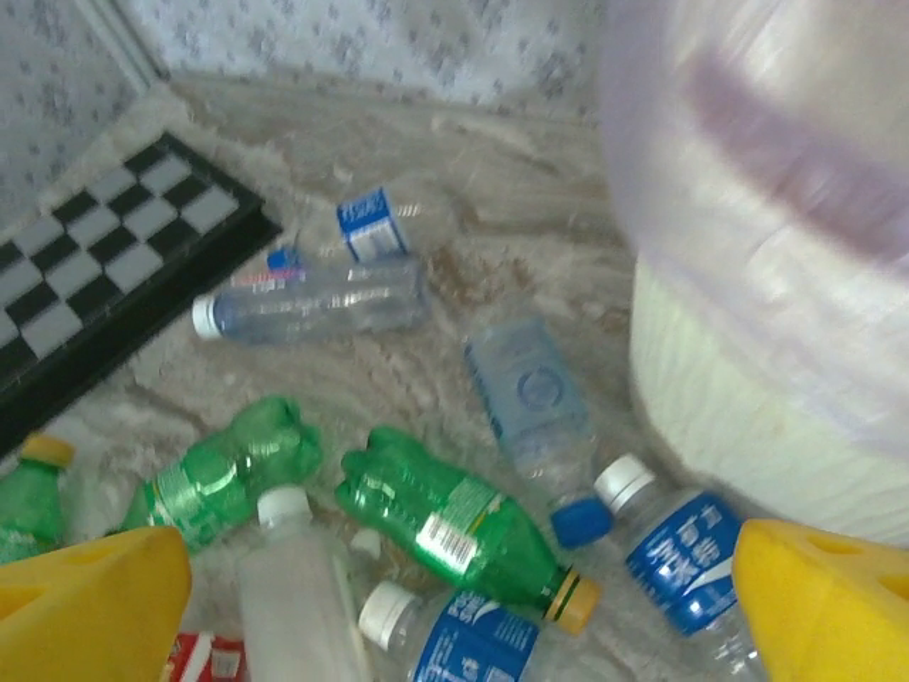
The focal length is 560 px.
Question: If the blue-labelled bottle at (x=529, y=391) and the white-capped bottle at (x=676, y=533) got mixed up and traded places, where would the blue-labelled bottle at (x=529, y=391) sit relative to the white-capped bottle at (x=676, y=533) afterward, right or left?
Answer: right

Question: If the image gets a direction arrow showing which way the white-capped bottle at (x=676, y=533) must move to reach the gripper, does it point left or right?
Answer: left

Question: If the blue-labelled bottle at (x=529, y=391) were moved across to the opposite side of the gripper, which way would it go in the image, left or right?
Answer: left

